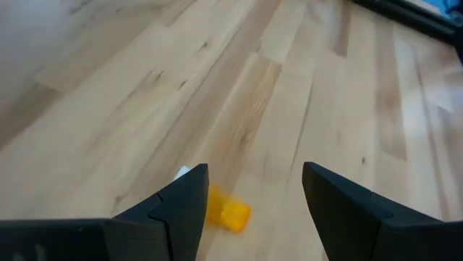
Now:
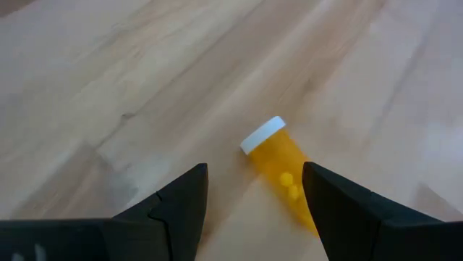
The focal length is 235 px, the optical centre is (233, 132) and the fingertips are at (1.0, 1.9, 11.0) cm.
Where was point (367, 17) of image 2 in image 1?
[272, 80]
